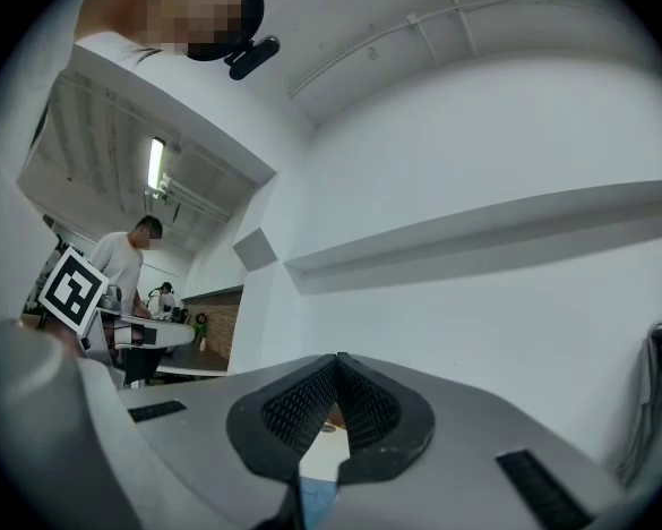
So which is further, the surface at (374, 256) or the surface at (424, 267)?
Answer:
surface at (374, 256)
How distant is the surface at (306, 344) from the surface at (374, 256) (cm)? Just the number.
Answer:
54.4
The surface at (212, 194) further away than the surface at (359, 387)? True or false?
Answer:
True.
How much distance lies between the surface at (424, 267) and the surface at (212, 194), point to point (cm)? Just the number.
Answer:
335.1
